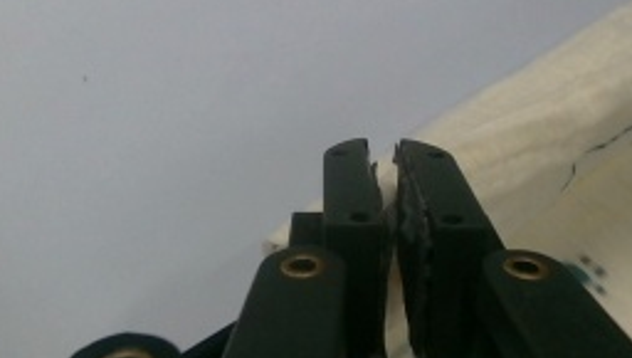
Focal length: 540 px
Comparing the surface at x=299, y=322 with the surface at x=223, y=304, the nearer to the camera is the surface at x=299, y=322.
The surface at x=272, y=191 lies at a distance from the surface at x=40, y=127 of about 10.5 cm.
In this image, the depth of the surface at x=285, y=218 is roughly 18.8 cm.
